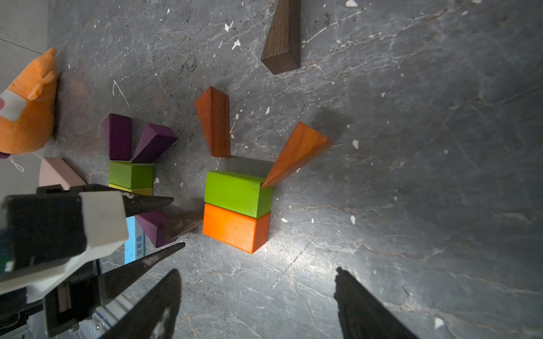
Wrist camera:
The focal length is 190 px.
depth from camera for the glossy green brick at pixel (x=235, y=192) Depth: 17.2 cm.
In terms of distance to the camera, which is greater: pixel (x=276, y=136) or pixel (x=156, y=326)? That's pixel (x=276, y=136).
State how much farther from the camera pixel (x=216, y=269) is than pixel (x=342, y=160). Around 6.6 cm deeper.
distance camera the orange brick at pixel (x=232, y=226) The depth is 17.4 cm.
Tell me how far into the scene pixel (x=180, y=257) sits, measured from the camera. It's about 25.1 cm away.
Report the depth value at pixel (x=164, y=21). That's 26.2 cm.
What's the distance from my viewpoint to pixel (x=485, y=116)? Around 11.9 cm.
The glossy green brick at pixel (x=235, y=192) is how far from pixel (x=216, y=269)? About 10.7 cm apart.
